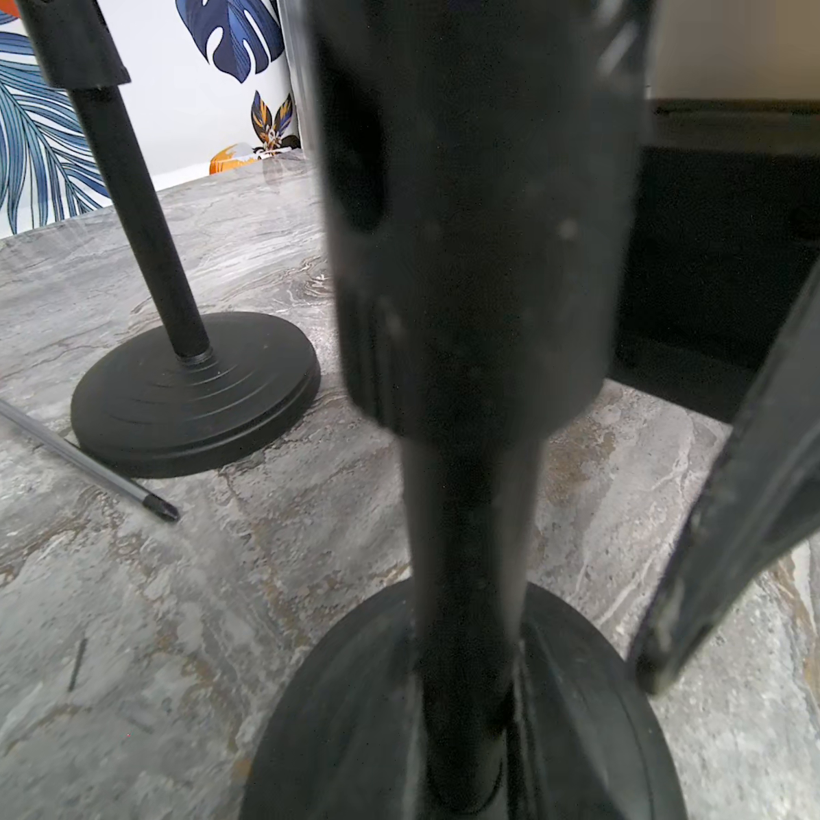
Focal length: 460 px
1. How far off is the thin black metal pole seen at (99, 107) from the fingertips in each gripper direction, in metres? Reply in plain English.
In the end effector's own frame, reaching the thin black metal pole seen at (99, 107) takes a move of 0.132 m to the left, 0.098 m up and 0.125 m forward.
